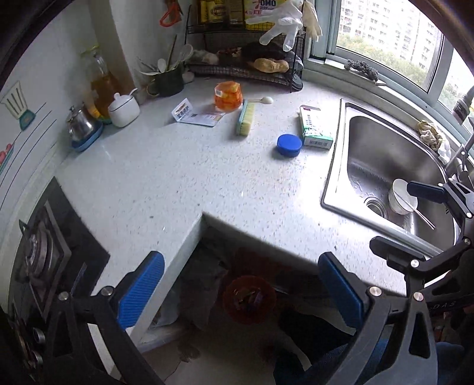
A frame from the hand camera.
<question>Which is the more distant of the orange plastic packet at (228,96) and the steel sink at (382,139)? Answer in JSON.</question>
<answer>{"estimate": "steel sink"}</answer>
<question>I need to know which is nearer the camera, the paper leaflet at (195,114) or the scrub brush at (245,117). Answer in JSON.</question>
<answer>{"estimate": "scrub brush"}</answer>
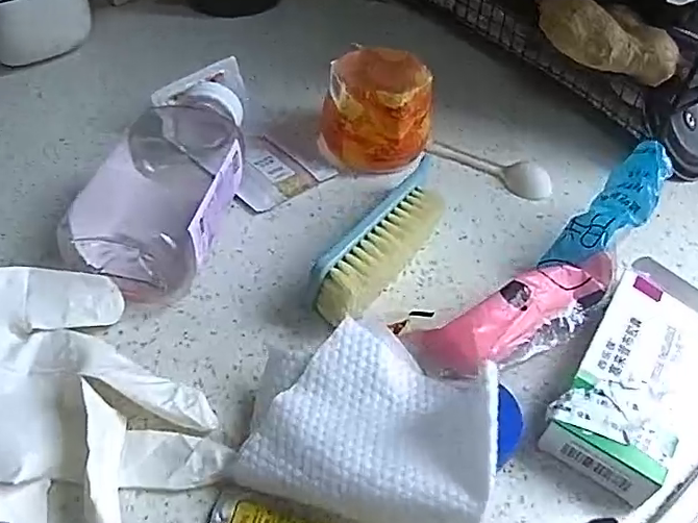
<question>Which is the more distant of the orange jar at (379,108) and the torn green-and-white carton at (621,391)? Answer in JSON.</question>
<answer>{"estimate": "orange jar"}</answer>
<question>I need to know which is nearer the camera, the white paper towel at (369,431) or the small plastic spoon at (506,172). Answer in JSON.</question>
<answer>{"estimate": "white paper towel"}</answer>
